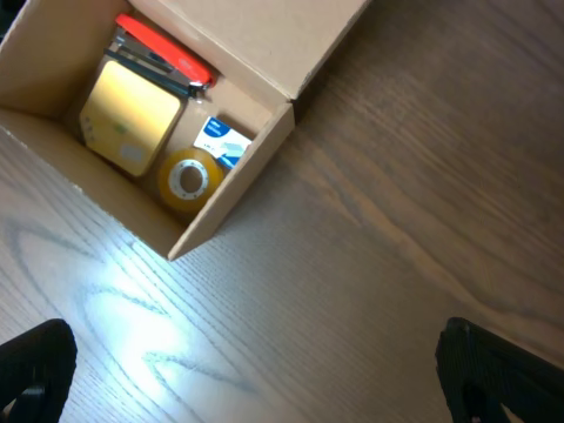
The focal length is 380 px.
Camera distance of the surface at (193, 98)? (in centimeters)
About 33.4 cm from the camera.
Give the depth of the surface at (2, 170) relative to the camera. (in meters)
It's about 0.359 m away.
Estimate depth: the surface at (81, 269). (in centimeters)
Somewhere near 36.1 cm.
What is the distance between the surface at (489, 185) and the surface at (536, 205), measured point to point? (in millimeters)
I'd say 41 mm.
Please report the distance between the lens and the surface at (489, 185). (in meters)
0.334 m.
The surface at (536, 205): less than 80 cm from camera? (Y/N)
Y.
